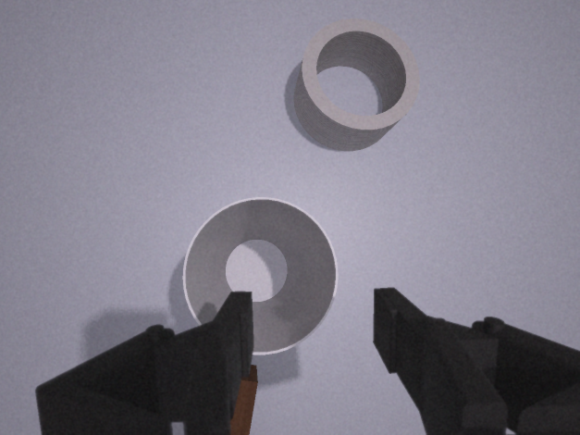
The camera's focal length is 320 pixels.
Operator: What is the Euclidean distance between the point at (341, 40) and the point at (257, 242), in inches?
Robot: 7 inches
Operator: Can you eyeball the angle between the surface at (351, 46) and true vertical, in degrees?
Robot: 0 degrees
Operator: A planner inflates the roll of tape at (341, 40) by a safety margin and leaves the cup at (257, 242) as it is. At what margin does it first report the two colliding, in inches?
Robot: 4 inches
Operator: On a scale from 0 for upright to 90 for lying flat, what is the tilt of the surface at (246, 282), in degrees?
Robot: 90 degrees
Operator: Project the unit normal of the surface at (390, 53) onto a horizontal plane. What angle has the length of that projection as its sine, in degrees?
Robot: 89 degrees
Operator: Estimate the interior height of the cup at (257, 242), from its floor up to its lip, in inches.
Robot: 5 inches
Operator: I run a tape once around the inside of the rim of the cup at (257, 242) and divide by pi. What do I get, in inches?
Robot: 3 inches
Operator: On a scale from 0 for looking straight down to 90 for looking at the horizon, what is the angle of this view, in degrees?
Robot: 11 degrees
